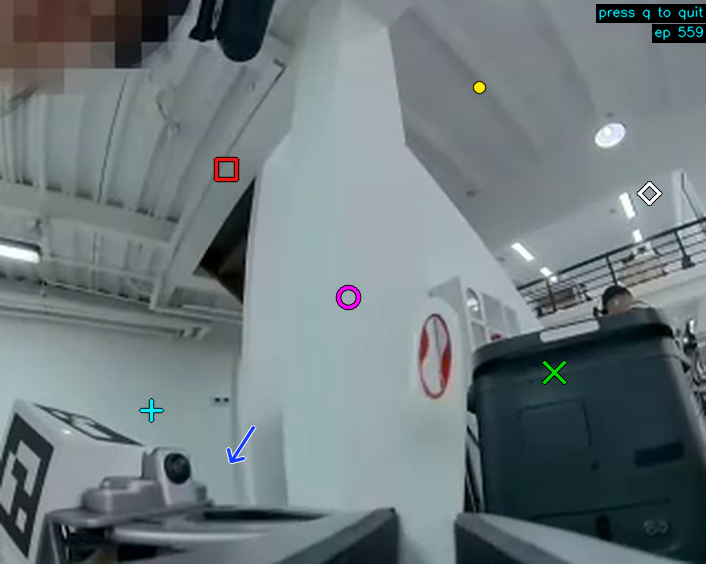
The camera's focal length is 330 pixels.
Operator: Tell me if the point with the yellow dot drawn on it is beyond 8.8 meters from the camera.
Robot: No
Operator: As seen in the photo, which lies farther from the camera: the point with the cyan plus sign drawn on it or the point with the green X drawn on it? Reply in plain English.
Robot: The point with the cyan plus sign drawn on it is more distant.
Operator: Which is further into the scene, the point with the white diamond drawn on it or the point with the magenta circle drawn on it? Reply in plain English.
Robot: The point with the white diamond drawn on it is more distant.
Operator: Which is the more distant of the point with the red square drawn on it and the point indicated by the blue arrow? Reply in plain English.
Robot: I think the point indicated by the blue arrow.
